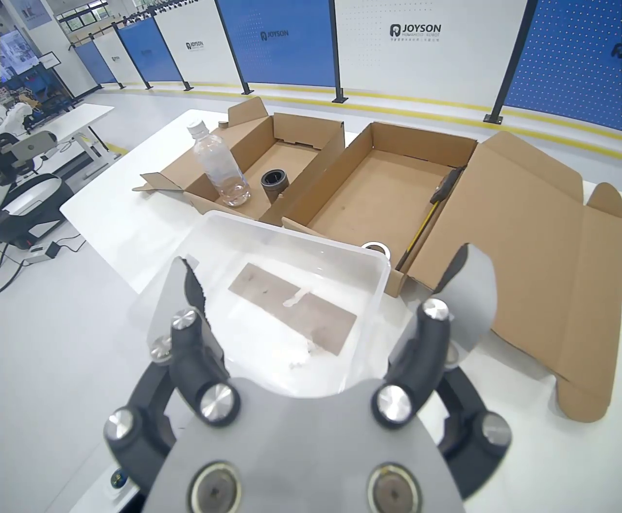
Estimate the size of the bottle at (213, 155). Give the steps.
Real size ≈ 17.7 cm
Edges: (193, 122), (242, 203)
Size in pixels = sqrt((242 - 193)^2 + (203 - 122)^2) = 95 px
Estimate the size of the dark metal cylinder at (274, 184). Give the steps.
Real size ≈ 4.9 cm
Edges: (264, 190), (287, 178)
Size in pixels = sqrt((287 - 264)^2 + (190 - 178)^2) = 26 px
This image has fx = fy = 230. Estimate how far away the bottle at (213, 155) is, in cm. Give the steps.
Distance from the camera = focal length * real size / size in pixels = 230 * 17.7 / 95 = 42.9 cm
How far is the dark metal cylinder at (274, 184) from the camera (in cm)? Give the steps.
Distance from the camera = focal length * real size / size in pixels = 230 * 4.9 / 26 = 43.3 cm
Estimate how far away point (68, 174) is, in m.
2.599
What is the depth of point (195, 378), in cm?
6.6
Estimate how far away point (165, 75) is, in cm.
382.3
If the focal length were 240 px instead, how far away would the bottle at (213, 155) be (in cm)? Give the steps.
Distance from the camera = focal length * real size / size in pixels = 240 * 17.7 / 95 = 44.7 cm
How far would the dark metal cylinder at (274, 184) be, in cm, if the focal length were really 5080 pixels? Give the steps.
Distance from the camera = focal length * real size / size in pixels = 5080 * 4.9 / 26 = 957.4 cm
